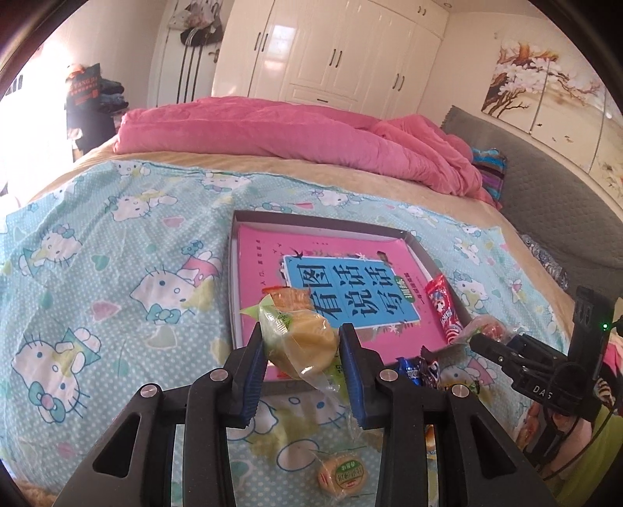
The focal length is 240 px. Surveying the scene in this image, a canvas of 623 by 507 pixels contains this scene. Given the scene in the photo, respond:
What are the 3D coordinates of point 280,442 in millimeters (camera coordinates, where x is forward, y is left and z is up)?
(152, 21, -138)

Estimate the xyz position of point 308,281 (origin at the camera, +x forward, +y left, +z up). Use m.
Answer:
(0.290, -0.003, -0.017)

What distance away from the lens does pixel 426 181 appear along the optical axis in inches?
33.17

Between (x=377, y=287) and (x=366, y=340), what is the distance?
0.301ft

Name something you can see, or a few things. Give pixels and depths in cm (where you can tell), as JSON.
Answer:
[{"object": "clear green-printed wrapper", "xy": [302, 345]}, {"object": "grey tray", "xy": [323, 220], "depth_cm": 35.7}]

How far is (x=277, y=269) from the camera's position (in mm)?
289

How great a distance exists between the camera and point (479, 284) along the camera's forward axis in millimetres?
397

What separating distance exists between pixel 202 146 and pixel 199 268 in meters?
0.41

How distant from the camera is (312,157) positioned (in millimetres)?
630

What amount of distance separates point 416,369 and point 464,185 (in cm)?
116.4

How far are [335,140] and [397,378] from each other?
70.8 cm

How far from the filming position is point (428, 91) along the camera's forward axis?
2.07m

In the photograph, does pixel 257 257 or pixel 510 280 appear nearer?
pixel 257 257

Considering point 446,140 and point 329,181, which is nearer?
point 329,181

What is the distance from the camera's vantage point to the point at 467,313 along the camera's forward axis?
0.28m

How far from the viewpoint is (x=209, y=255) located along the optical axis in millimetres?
263

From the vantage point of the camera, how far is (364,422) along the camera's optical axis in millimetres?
62
